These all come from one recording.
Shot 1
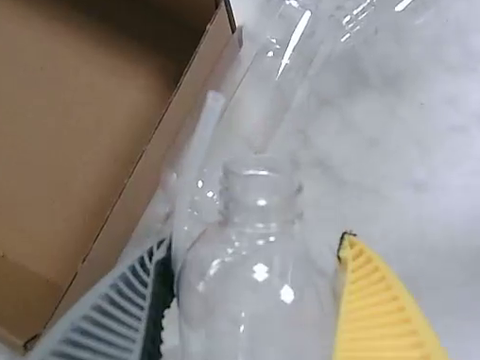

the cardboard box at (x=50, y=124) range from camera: 200 mm.
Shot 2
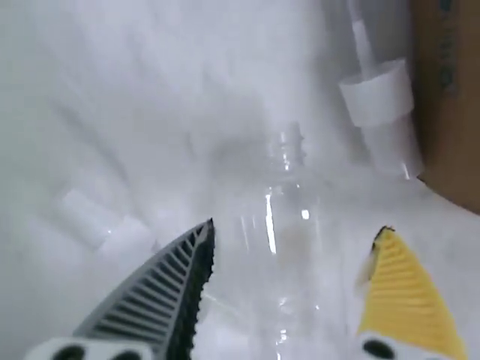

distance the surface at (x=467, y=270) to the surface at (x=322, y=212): 74 mm.
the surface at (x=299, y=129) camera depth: 131 mm.
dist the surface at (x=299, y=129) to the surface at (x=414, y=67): 44 mm.
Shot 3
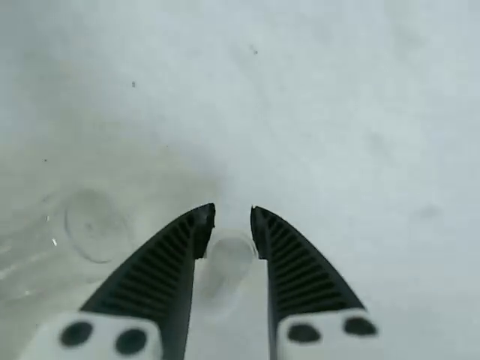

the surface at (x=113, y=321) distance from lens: 77 mm.
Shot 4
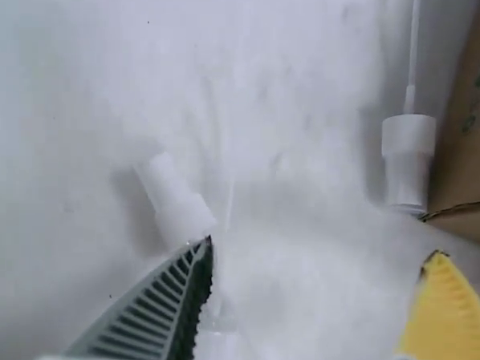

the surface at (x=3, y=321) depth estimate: 144 mm.
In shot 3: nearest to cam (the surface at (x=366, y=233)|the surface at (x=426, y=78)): The surface at (x=426, y=78).
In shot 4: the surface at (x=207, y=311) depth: 154 mm.
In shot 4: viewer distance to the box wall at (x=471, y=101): 163 mm.
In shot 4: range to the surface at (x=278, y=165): 163 mm.
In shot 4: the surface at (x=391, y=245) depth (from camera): 165 mm.
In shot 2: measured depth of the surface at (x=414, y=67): 120 mm.
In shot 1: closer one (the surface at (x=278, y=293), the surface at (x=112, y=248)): The surface at (x=278, y=293).
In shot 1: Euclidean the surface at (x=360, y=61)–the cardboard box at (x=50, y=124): 147 mm.
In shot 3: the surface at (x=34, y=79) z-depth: 139 mm.
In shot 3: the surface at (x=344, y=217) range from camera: 157 mm.
